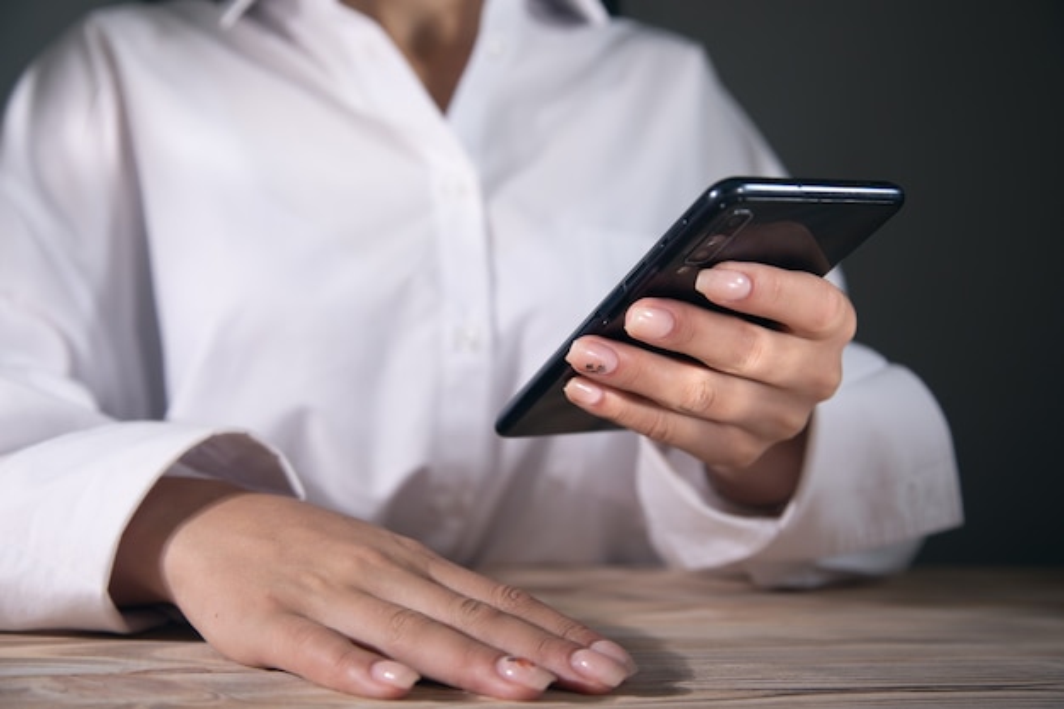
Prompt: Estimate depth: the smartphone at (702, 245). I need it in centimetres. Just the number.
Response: 54.1

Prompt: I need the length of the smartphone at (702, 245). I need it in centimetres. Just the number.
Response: 14.5

